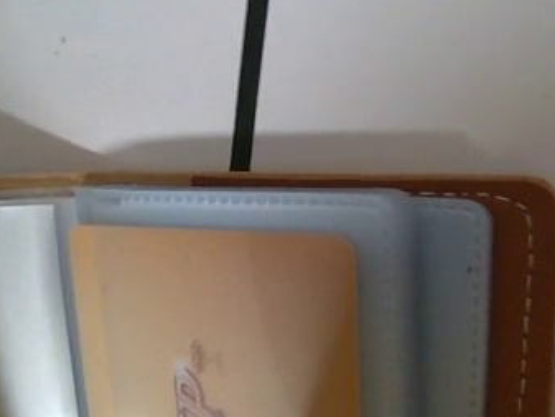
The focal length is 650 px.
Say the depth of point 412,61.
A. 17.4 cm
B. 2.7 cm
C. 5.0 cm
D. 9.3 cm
D. 9.3 cm
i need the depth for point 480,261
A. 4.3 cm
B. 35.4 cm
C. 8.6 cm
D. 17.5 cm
C. 8.6 cm
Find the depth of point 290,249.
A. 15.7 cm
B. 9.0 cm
B. 9.0 cm
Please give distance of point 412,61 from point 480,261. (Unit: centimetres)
3.0 cm
